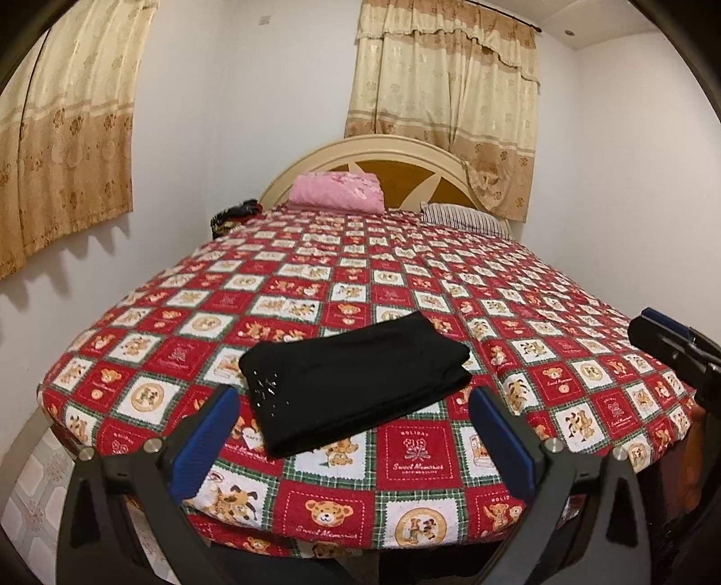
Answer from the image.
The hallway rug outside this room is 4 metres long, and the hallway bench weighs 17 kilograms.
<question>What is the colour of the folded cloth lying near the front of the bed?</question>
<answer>Black</answer>
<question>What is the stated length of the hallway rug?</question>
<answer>4 metres</answer>
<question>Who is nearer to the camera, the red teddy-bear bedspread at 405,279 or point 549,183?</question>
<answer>red teddy-bear bedspread at 405,279</answer>
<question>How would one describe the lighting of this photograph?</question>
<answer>The room is evenly and adequately lit, so its main contents are clearly visible.</answer>
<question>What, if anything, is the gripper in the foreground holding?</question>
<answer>Nothing</answer>
